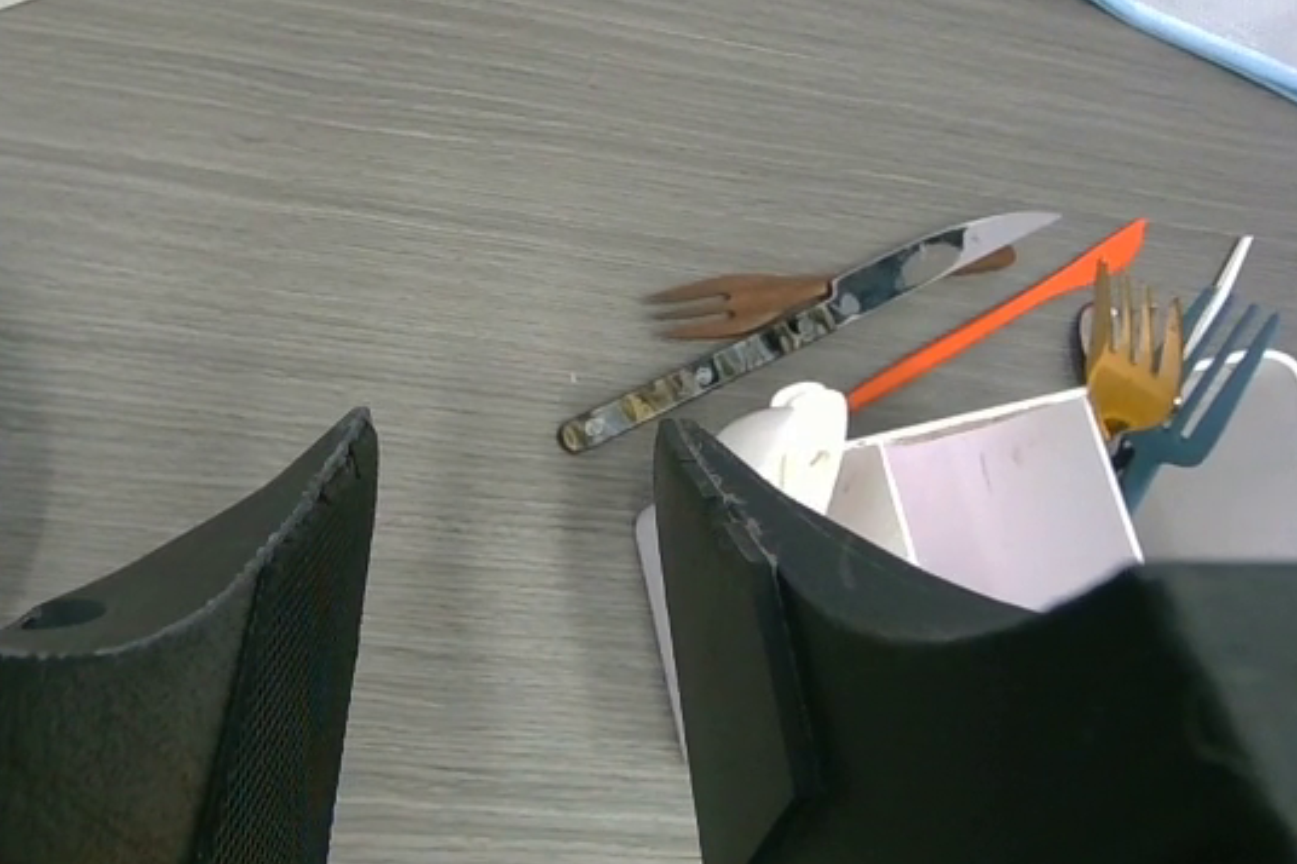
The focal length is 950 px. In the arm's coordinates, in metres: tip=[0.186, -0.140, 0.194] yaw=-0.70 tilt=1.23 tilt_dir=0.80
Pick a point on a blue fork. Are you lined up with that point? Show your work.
Blue fork: pixel (1182, 444)
Going straight down, the gripper lands at: (418, 564)
Offset right in the picture ≈ 0.179 m
Offset up in the picture ≈ 0.020 m
Picture right, in the arm's axes = (cos(yaw), sin(yaw)) = (cos(-0.70), sin(-0.70)) = (0.765, -0.644)
Picture up, in the arm's axes = (-sin(yaw), cos(yaw)) = (0.644, 0.765)
Move = offset right × picture right + offset up × picture up = 0.179 × (0.765, -0.644) + 0.020 × (0.644, 0.765) = (0.150, -0.100) m
Goal = tip + move = (0.186, -0.140) + (0.150, -0.100) = (0.336, -0.240) m
Distance to move = √(0.150² + (-0.100)²) = 0.180 m
Lined up (within 0.02 m)? 0.180 ≥ 0.02, so no
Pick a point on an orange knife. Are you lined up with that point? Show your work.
Orange knife: pixel (1116, 240)
Going straight down, the gripper lands at: (418, 564)
Offset right in the picture ≈ 0.297 m
Offset up in the picture ≈ 0.143 m
Picture right, in the arm's axes = (cos(yaw), sin(yaw)) = (cos(-0.70), sin(-0.70)) = (0.765, -0.644)
Picture up, in the arm's axes = (-sin(yaw), cos(yaw)) = (0.644, 0.765)
Move = offset right × picture right + offset up × picture up = 0.297 × (0.765, -0.644) + 0.143 × (0.644, 0.765) = (0.319, -0.082) m
Goal = tip + move = (0.186, -0.140) + (0.319, -0.082) = (0.505, -0.222) m
Distance to move = √(0.319² + (-0.082)²) = 0.329 m
Lined up (within 0.02 m)? 0.329 ≥ 0.02, so no
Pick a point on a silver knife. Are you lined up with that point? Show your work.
Silver knife: pixel (940, 252)
Going straight down, the gripper lands at: (418, 564)
Offset right in the picture ≈ 0.202 m
Offset up in the picture ≈ 0.125 m
Picture right, in the arm's axes = (cos(yaw), sin(yaw)) = (cos(-0.70), sin(-0.70)) = (0.765, -0.644)
Picture up, in the arm's axes = (-sin(yaw), cos(yaw)) = (0.644, 0.765)
Move = offset right × picture right + offset up × picture up = 0.202 × (0.765, -0.644) + 0.125 × (0.644, 0.765) = (0.235, -0.034) m
Goal = tip + move = (0.186, -0.140) + (0.235, -0.034) = (0.421, -0.174) m
Distance to move = √(0.235² + (-0.034)²) = 0.237 m
Lined up (within 0.02 m)? 0.237 ≥ 0.02, so no
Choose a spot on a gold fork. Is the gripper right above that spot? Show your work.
Gold fork: pixel (1133, 366)
Going straight down, the gripper lands at: (418, 564)
Offset right in the picture ≈ 0.167 m
Offset up in the picture ≈ 0.039 m
Picture right, in the arm's axes = (cos(yaw), sin(yaw)) = (cos(-0.70), sin(-0.70)) = (0.765, -0.644)
Picture up, in the arm's axes = (-sin(yaw), cos(yaw)) = (0.644, 0.765)
Move = offset right × picture right + offset up × picture up = 0.167 × (0.765, -0.644) + 0.039 × (0.644, 0.765) = (0.153, -0.078) m
Goal = tip + move = (0.186, -0.140) + (0.153, -0.078) = (0.339, -0.218) m
Distance to move = √(0.153² + (-0.078)²) = 0.172 m
Lined up (within 0.02 m)? 0.172 ≥ 0.02, so no
